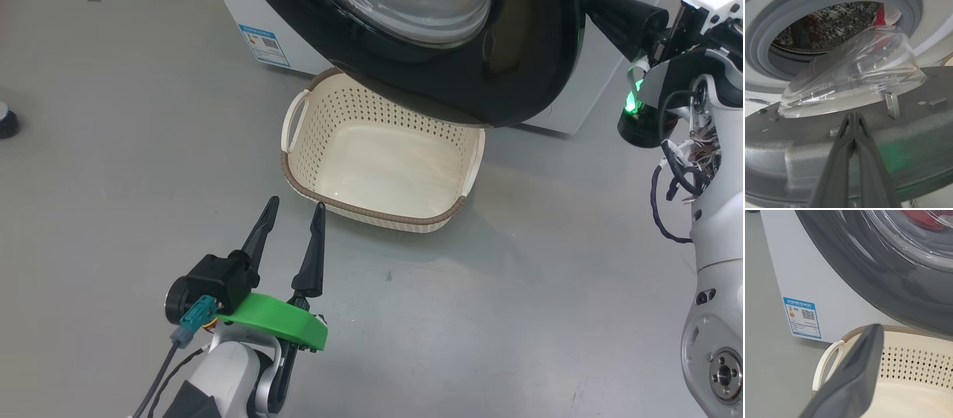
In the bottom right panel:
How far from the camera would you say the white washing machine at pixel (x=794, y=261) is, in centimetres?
Around 54.3 centimetres.

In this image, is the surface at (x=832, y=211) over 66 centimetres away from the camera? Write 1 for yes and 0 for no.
0

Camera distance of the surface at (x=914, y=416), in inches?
Depth: 20.9 inches.

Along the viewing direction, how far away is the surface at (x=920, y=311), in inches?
I'd say 15.2 inches.

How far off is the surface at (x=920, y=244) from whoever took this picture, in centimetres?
About 41.9 centimetres from the camera.

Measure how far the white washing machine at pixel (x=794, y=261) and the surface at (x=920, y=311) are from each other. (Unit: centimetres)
I'd say 26.7 centimetres.

